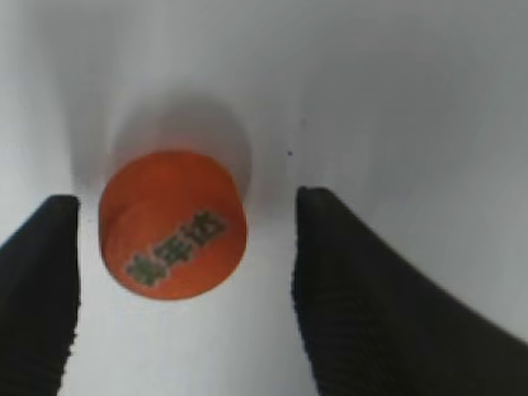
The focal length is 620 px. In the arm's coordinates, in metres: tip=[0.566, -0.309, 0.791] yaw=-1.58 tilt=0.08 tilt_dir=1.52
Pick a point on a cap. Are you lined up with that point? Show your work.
Cap: at (173, 240)
Spot straight below the gripper: (188, 240)
Offset right in the image ≈ -0.003 m
Offset up in the image ≈ 0.005 m
Image right, in the arm's axes = (cos(yaw), sin(yaw)) = (cos(-1.58), sin(-1.58)) = (-0.009, -1.000)
Image up, in the arm's axes = (-sin(yaw), cos(yaw)) = (1.000, -0.009)
Move = offset right × image right + offset up × image up = -0.003 × (-0.009, -1.000) + 0.005 × (1.000, -0.009) = (0.005, 0.003) m
New position = tip + move = (0.566, -0.309) + (0.005, 0.003) = (0.571, -0.306) m
Length of the move = √(0.005² + 0.003²) = 0.006 m
Lined up (within 0.02 m)? 0.006 < 0.02, so yes
